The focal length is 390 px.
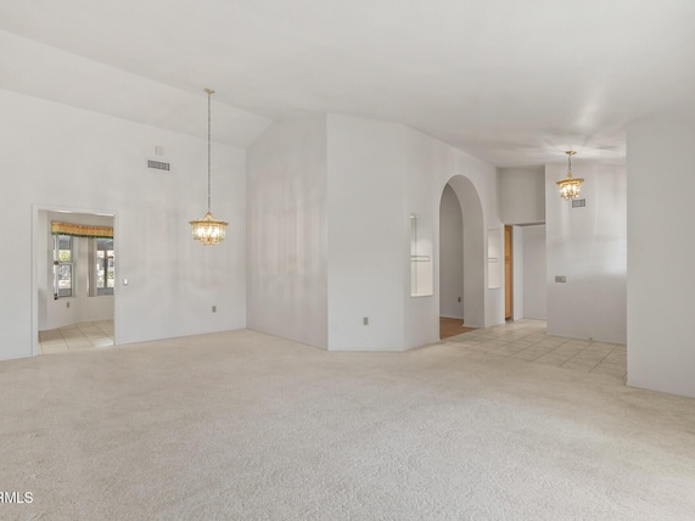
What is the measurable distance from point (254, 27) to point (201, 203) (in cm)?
423

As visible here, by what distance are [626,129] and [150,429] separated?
5949 millimetres

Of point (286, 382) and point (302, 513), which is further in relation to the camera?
point (286, 382)

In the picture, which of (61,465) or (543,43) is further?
(543,43)

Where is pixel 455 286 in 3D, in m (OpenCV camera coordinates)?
(2.67, 0.65, 9.67)

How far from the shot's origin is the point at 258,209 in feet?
24.1

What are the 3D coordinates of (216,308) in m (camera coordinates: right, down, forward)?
(-2.52, 0.92, 7.34)

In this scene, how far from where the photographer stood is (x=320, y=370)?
477 centimetres

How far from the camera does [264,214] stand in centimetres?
718

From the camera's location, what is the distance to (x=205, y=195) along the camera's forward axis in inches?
282

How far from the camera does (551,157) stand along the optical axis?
6931mm

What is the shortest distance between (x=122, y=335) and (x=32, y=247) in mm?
1820

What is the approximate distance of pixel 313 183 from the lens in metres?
6.11

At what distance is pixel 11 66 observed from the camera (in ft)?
15.4

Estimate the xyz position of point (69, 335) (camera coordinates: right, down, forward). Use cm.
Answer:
(-536, 144, 731)

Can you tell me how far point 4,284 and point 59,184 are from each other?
159 centimetres

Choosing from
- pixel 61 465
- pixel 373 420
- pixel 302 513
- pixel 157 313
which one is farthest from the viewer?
pixel 157 313

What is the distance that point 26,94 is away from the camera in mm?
5293

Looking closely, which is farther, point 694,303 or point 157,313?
point 157,313

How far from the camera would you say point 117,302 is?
615 cm

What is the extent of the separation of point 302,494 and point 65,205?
225 inches

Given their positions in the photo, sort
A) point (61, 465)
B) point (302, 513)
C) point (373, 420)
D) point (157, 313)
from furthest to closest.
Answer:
point (157, 313) > point (373, 420) > point (61, 465) > point (302, 513)

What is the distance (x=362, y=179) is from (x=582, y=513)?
4734 mm
